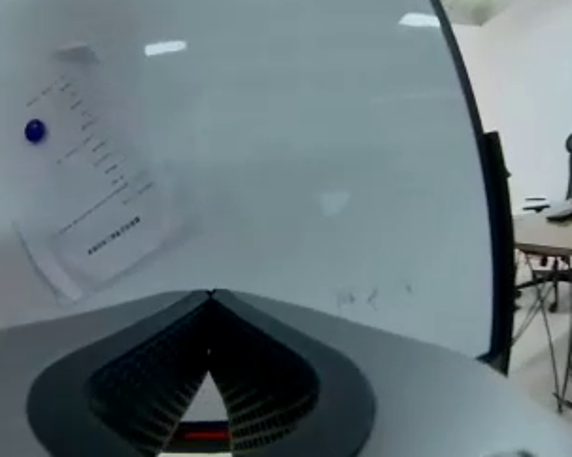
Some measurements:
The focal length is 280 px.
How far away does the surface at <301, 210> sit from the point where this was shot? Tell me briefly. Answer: In this image, the depth of the surface at <301, 210> is roughly 0.316 m.
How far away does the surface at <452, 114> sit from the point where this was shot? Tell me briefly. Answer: In this image, the depth of the surface at <452, 114> is roughly 0.338 m.
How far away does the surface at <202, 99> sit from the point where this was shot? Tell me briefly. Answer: In this image, the depth of the surface at <202, 99> is roughly 0.285 m.
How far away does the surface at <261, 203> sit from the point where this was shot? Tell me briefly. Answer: In this image, the depth of the surface at <261, 203> is roughly 0.308 m.
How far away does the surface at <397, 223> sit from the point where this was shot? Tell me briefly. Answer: In this image, the depth of the surface at <397, 223> is roughly 0.336 m.
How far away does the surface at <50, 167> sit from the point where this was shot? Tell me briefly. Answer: In this image, the depth of the surface at <50, 167> is roughly 0.260 m.
